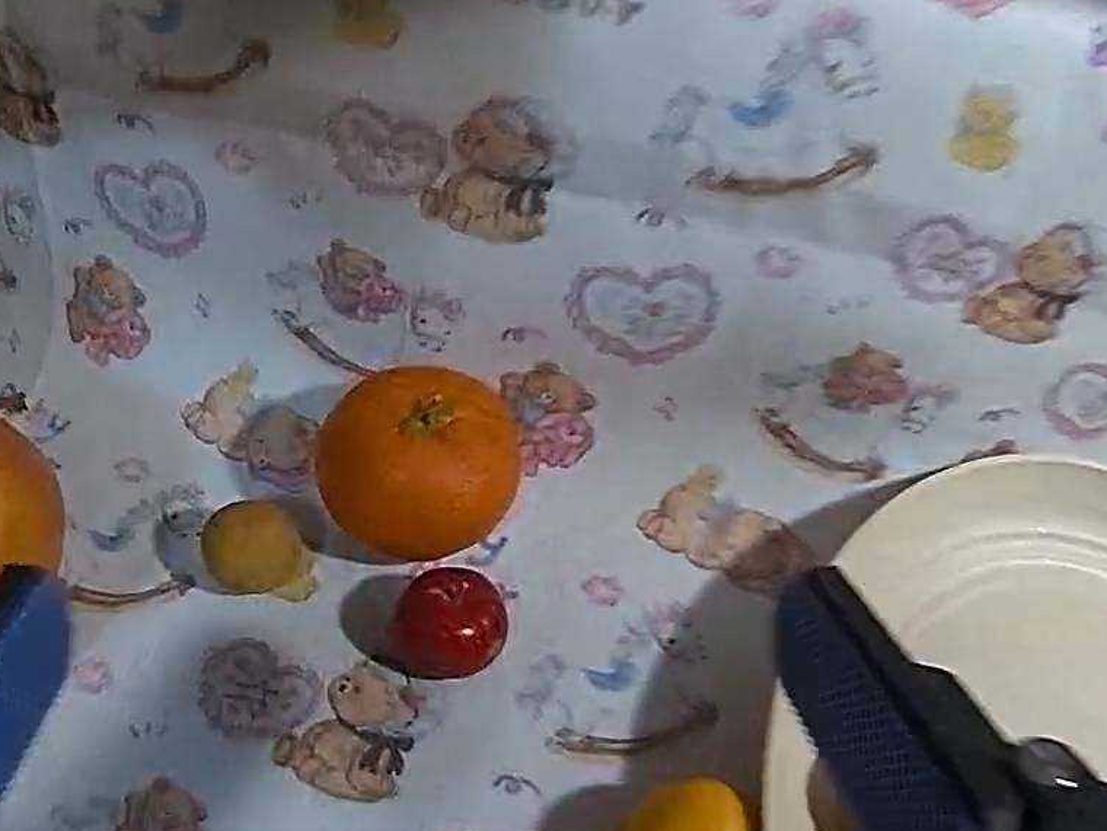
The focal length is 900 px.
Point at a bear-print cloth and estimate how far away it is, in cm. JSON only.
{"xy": [715, 241], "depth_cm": 19.5}
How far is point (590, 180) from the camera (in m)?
0.193
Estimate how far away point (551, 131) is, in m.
0.188
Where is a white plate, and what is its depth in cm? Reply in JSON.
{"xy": [1080, 605], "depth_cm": 18.9}
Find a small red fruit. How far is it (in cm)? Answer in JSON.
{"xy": [449, 623], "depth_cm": 19.2}
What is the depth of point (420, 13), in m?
0.178
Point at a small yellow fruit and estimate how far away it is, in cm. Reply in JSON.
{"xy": [252, 547], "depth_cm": 20.5}
